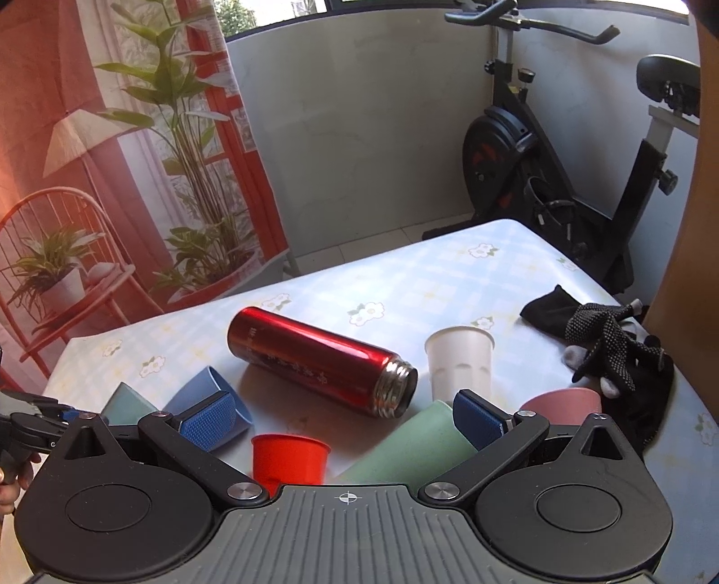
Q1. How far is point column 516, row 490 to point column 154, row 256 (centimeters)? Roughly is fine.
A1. 102 centimeters

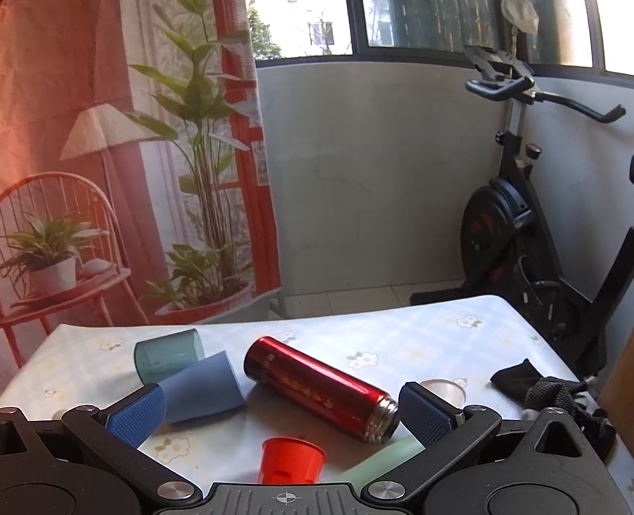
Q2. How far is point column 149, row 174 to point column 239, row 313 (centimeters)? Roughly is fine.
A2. 57 centimeters

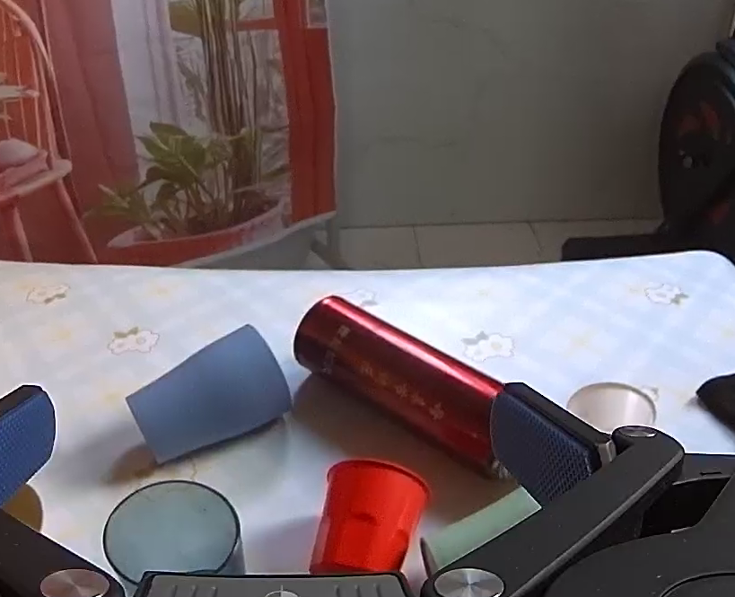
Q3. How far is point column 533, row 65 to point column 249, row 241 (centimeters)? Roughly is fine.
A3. 77 centimeters

